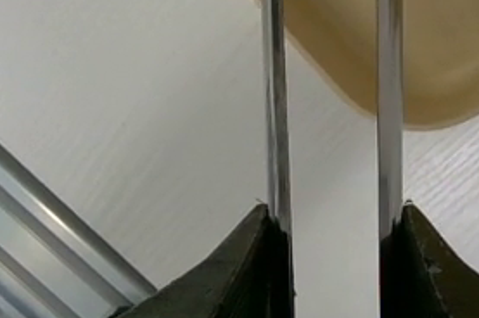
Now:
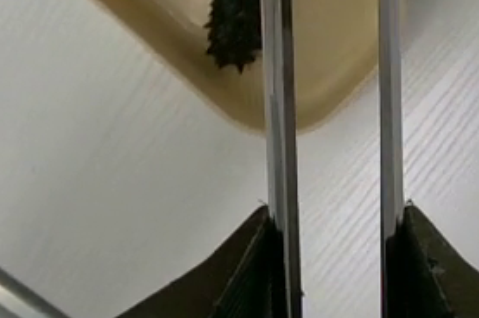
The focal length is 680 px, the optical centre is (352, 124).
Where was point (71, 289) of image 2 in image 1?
[154, 255]
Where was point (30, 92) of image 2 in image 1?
[125, 36]
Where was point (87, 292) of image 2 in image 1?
[170, 257]
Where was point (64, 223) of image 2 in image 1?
[152, 184]
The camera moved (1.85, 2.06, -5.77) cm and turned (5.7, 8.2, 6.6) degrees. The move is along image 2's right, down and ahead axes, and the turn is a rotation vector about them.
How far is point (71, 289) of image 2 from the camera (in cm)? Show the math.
Match in image 1: (154, 255)
Lens distortion: small
With the camera's turn undone = (154, 255) rotated by (-5.7, -8.2, -6.6) degrees = (58, 366)
Disparity in y = 366 - 289 = 77 px
Pixels from centre = 366 - 124 = 242 px
Depth = (focal length · move down - pixels from centre · move ahead) / disparity = (680 · 2.06 - 242 · (-5.77)) / 77 = (1400.8 - (-1396.34)) / 77 = 2797.14 / 77 = 36.3 cm
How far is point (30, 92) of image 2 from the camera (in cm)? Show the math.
Match in image 1: (125, 36)
Lens distortion: small
With the camera's turn undone = (125, 36) rotated by (-5.7, -8.2, -6.6) degrees = (7, 135)
Disparity in y = 135 - 92 = 43 px
Pixels from centre = 135 - 124 = 11 px
Depth = (focal length · move down - pixels from centre · move ahead) / disparity = (680 · 2.06 - 11 · (-5.77)) / 43 = (1400.8 - (-63.47)) / 43 = 1464.27 / 43 = 34.1 cm
